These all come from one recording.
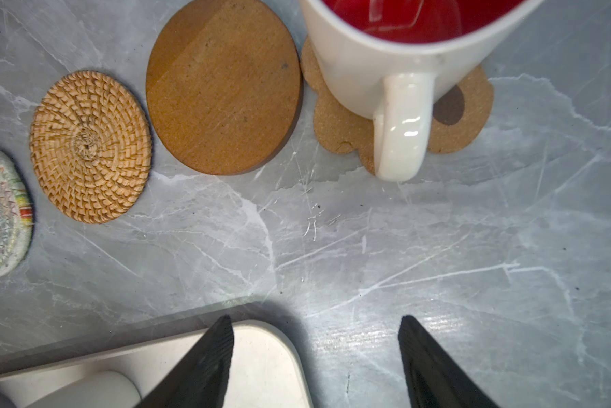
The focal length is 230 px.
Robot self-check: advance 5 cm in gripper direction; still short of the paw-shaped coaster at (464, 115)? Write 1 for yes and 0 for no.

1

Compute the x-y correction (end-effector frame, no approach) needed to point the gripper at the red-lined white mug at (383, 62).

right: 2.0 cm / up: 9.0 cm

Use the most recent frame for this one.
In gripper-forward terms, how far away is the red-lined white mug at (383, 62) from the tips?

1.6 cm

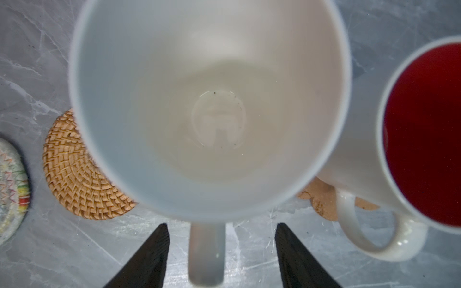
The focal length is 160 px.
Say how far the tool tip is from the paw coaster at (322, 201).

11.1 cm

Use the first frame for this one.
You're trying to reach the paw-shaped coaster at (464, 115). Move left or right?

right

